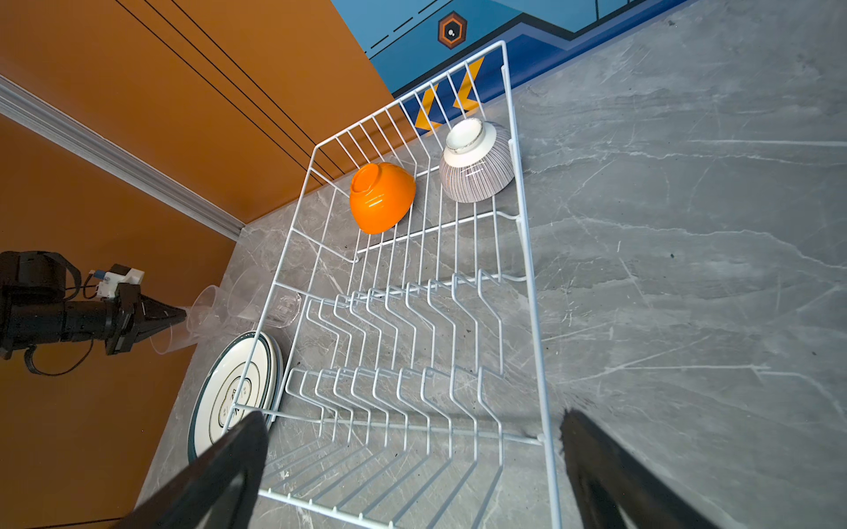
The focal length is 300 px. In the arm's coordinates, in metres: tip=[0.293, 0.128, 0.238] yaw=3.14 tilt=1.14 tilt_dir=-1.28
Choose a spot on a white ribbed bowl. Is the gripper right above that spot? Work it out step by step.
White ribbed bowl: at (477, 173)
Spot straight below the gripper: (551, 449)
Gap right in the image ≈ -0.006 m
Gap up in the image ≈ 0.270 m
Image right, in the arm's axes = (cos(yaw), sin(yaw)) = (cos(3.14), sin(3.14)) = (-1.000, 0.002)
Image up, in the arm's axes = (-sin(yaw), cos(yaw)) = (-0.002, -1.000)
Move = gap right × image right + gap up × image up = -0.006 × (-1.000, 0.002) + 0.270 × (-0.002, -1.000) = (0.005, -0.270) m
New position = tip + move = (0.293, 0.128) + (0.005, -0.270) = (0.298, -0.142) m
Distance to move = √(0.005² + (-0.270)²) = 0.270 m
Lined up (within 0.02 m)? 0.270 ≥ 0.02, so no
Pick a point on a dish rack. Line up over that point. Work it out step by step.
Dish rack: at (401, 439)
Spot straight below the gripper: (551, 449)
Gap right in the image ≈ -0.155 m
Gap up in the image ≈ 0.014 m
Image right, in the arm's axes = (cos(yaw), sin(yaw)) = (cos(3.14), sin(3.14)) = (-1.000, 0.002)
Image up, in the arm's axes = (-sin(yaw), cos(yaw)) = (-0.002, -1.000)
Move = gap right × image right + gap up × image up = -0.155 × (-1.000, 0.002) + 0.014 × (-0.002, -1.000) = (0.155, -0.014) m
New position = tip + move = (0.293, 0.128) + (0.155, -0.014) = (0.448, 0.114) m
Distance to move = √(0.155² + (-0.014)²) = 0.156 m
Lined up before the move (within 0.02 m)? 0.156 ≥ 0.02, so no
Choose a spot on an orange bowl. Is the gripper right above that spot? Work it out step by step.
Orange bowl: at (384, 184)
Spot straight below the gripper: (551, 449)
Gap right in the image ≈ -0.139 m
Gap up in the image ≈ 0.313 m
Image right, in the arm's axes = (cos(yaw), sin(yaw)) = (cos(3.14), sin(3.14)) = (-1.000, 0.002)
Image up, in the arm's axes = (-sin(yaw), cos(yaw)) = (-0.002, -1.000)
Move = gap right × image right + gap up × image up = -0.139 × (-1.000, 0.002) + 0.313 × (-0.002, -1.000) = (0.138, -0.313) m
New position = tip + move = (0.293, 0.128) + (0.138, -0.313) = (0.431, -0.185) m
Distance to move = √(0.138² + (-0.313)²) = 0.342 m
Lined up (within 0.02 m)? 0.342 ≥ 0.02, so no
